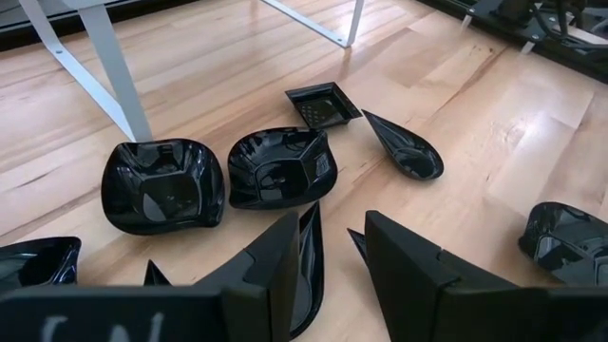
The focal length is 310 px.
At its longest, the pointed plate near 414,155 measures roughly 0.091 meters.
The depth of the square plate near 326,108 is 0.338 meters.
